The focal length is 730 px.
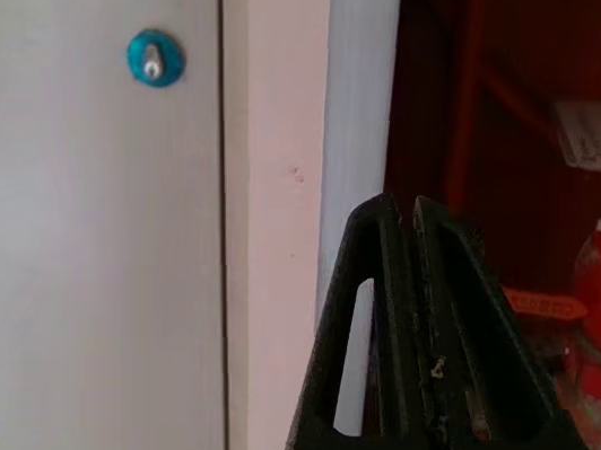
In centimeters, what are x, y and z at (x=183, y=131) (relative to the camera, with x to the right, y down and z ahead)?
(-10.8, -8.8, 69.4)

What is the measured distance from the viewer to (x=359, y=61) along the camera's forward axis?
1.358 ft

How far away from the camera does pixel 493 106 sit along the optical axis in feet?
1.863

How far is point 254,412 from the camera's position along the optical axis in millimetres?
773

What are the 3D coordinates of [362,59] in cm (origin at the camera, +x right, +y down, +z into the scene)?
(3.5, -9.4, 41.3)

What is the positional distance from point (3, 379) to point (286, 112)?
1.581 feet

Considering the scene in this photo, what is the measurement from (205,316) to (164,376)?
0.318 feet

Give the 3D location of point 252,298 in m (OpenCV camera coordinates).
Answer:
(-0.046, 0.071, 0.720)

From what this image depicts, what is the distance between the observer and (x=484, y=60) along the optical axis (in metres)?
0.544

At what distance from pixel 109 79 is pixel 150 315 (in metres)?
0.252

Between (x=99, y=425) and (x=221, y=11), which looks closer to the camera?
(x=221, y=11)

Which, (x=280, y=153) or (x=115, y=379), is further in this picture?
(x=115, y=379)

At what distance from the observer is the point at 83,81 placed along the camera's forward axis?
0.691 meters

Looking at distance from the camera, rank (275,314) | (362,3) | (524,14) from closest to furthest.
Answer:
(362,3) → (524,14) → (275,314)

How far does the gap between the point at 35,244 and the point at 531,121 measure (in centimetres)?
51.1

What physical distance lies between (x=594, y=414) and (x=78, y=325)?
53.6cm

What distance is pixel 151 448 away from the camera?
865 mm

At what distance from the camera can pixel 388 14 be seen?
400 mm

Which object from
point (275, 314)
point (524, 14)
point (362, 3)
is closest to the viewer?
point (362, 3)

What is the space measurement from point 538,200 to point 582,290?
100 mm

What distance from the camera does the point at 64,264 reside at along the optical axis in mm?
779

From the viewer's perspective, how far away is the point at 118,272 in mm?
772

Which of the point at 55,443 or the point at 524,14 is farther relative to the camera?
the point at 55,443
